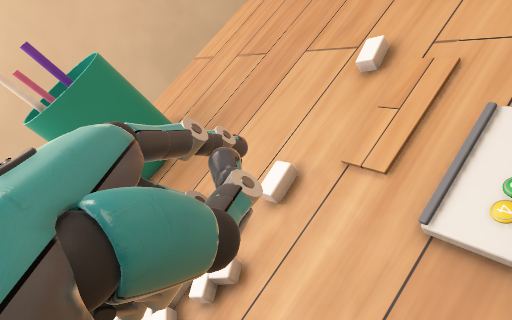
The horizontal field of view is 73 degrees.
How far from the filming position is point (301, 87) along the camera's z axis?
56.2 cm

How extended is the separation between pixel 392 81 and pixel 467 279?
267mm

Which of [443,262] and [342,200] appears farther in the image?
[342,200]

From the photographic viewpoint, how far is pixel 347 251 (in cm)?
32.8

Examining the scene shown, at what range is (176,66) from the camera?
6.319 feet

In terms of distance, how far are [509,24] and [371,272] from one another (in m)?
0.323

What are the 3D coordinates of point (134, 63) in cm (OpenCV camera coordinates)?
(-63.5, -50.4, 179.5)

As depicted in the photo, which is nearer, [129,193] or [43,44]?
[129,193]

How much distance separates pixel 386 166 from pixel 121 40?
171.6 cm

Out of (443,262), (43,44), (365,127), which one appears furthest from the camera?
(43,44)

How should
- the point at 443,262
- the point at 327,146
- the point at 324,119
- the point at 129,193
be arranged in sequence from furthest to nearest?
the point at 324,119
the point at 327,146
the point at 443,262
the point at 129,193

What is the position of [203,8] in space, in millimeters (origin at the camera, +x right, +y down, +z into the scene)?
(-298, -859, 1947)

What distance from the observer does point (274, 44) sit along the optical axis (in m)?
0.735

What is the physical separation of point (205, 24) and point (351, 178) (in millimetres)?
1824

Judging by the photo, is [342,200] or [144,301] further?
[342,200]

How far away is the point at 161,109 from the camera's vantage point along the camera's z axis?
0.899 meters

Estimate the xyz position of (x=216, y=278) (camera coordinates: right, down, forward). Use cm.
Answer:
(-4.4, 13.1, 38.0)

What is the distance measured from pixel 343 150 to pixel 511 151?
0.169 meters

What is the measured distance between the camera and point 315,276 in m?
0.331

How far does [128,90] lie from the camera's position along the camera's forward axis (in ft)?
2.109

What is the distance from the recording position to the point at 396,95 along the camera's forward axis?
0.413 meters

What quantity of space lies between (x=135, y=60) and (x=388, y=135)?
1.687 meters

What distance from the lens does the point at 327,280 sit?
321 mm
